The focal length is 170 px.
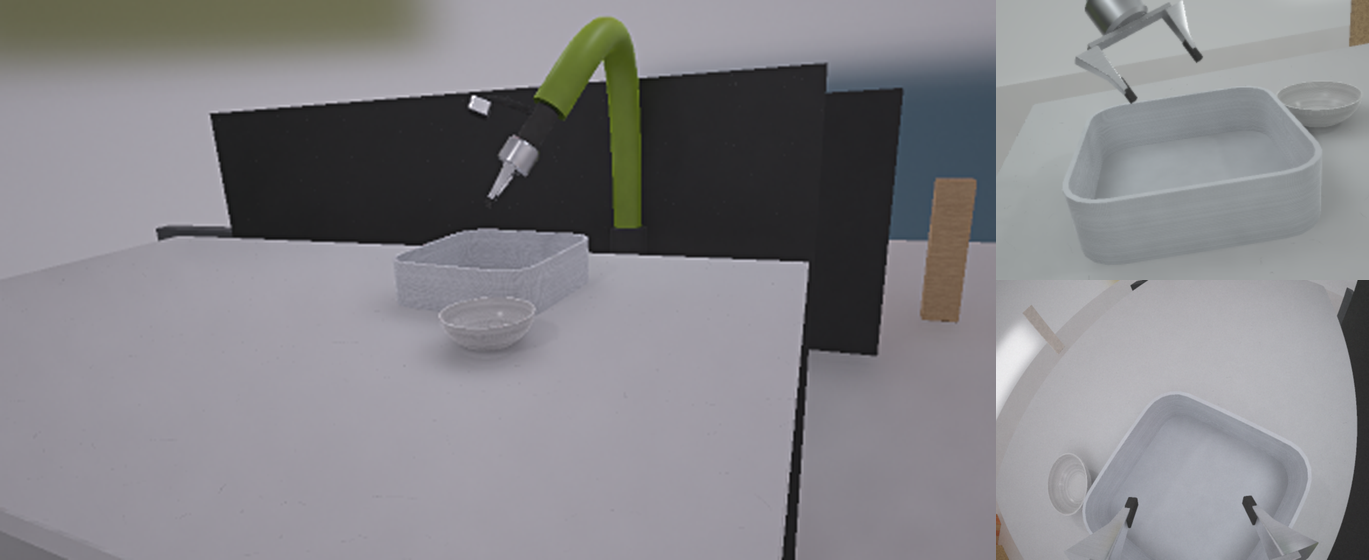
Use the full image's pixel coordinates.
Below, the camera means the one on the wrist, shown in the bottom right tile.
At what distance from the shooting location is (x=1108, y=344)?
0.537 metres

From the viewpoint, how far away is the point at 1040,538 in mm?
279

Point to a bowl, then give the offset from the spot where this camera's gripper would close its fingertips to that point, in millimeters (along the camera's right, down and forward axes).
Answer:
(1068, 484), offset (-282, 82, 191)

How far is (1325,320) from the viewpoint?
0.414m

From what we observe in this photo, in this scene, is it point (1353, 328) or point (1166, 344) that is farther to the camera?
point (1353, 328)

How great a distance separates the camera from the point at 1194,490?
0.283m

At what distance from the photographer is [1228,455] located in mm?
299

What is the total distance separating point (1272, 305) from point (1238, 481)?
620 mm

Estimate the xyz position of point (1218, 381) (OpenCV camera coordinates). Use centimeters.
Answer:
(8.1, -8.7, 37.5)

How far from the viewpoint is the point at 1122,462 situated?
11.06 inches

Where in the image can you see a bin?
(1197, 482)

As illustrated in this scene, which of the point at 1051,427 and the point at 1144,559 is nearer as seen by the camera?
the point at 1144,559

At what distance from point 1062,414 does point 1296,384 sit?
2.115 ft

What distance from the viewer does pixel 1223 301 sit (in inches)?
20.90

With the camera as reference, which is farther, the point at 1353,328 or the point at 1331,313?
the point at 1353,328

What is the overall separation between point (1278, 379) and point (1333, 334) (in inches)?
14.40

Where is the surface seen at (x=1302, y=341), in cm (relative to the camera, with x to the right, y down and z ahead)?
(35.4, -23.1, 38.4)

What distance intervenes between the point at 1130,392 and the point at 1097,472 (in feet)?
0.682

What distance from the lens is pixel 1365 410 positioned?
15.81 inches
